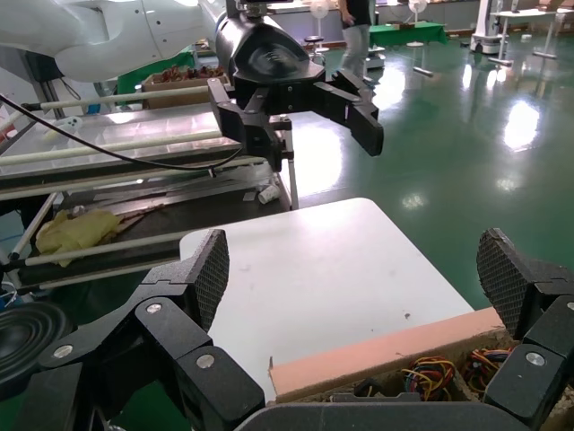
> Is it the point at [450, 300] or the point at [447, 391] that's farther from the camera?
The point at [450, 300].
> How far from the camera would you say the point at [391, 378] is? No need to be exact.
394 mm.
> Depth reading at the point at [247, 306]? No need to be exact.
883 mm.
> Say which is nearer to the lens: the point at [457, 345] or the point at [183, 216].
The point at [457, 345].
